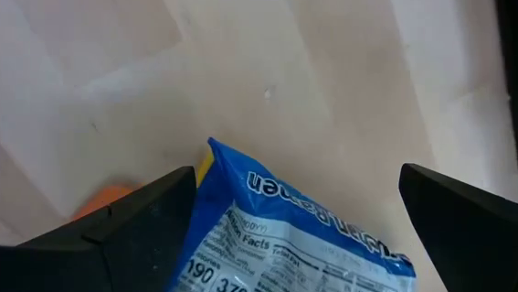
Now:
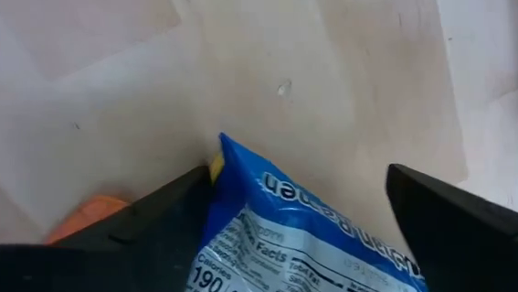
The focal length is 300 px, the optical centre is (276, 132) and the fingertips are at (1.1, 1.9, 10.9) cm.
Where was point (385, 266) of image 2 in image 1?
[358, 250]
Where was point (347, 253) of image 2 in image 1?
[323, 240]
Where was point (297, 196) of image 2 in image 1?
[279, 191]
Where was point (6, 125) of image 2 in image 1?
[36, 125]
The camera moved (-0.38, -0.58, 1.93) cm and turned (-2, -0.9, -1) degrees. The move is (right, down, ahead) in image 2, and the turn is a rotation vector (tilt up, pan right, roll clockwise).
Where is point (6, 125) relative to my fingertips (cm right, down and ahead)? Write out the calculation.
Same point in image 1: (36, 125)
Lens distortion: small
With the camera's turn undone = (36, 125) rotated by (2, 0.9, 1) degrees = (43, 111)
Disparity in x = 43 - 6 = 37 px
Pixels from centre = 43 - 276 = -233 px
Depth = (focal length · move right - pixels from centre · move ahead) / disparity = (300 · (-0.38) - (-233) · 1.93) / 37 = (-114 - (-449.69)) / 37 = 335.69 / 37 = 9.1 cm
Right of the camera = (x - centre x) · depth / focal length = (6 - 276) · 9.1 / 300 = -8.2 cm
Down from the camera = (y - centre y) · depth / focal length = (125 - 132) · 9.1 / 300 = -0.2 cm
From the fingertips = (right, down, depth) - fingertips = (-8.2, -0.2, 9.1) - (1.1, 1.9, 10.9) = (-9.3, -2.1, -1.8) cm
Is that point where the fingertips would close? no
